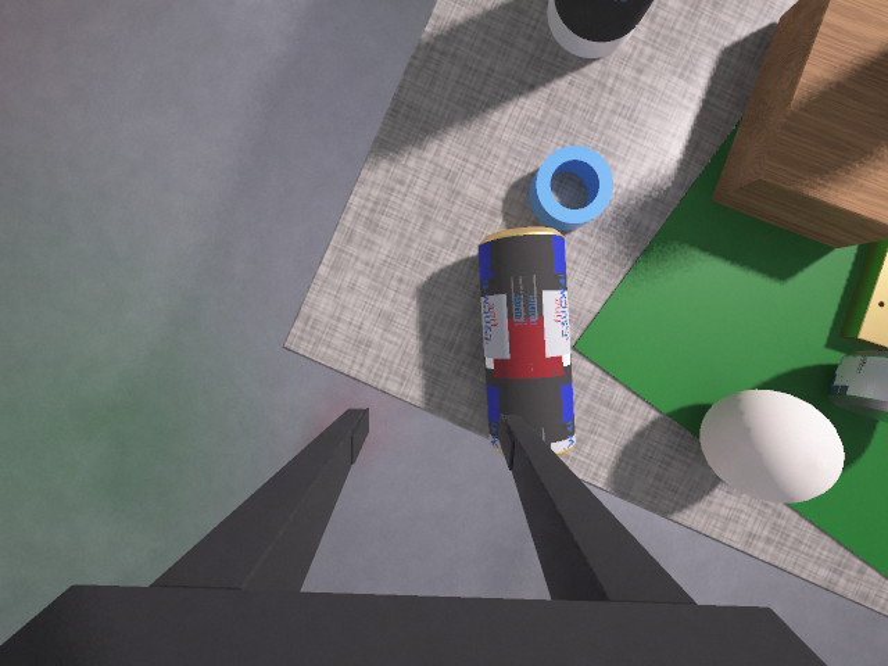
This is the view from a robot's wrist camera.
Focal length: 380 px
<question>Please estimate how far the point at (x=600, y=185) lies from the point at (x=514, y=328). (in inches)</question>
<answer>4.5</answer>
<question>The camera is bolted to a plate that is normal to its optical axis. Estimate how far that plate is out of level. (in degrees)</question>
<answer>2</answer>
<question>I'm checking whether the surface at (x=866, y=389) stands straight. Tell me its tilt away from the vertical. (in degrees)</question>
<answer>2</answer>
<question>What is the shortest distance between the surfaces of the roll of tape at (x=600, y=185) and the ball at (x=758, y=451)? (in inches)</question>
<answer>5.6</answer>
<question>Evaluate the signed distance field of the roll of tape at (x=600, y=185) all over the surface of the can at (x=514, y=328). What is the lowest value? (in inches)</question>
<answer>0.5</answer>
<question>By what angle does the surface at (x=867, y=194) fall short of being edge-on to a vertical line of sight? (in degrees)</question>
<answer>90</answer>
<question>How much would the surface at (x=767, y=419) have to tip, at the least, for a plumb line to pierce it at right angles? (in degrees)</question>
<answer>52</answer>
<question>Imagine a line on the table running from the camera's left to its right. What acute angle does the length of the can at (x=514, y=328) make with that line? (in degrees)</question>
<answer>86</answer>
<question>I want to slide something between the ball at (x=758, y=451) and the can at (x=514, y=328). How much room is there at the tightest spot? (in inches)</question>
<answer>3.3</answer>
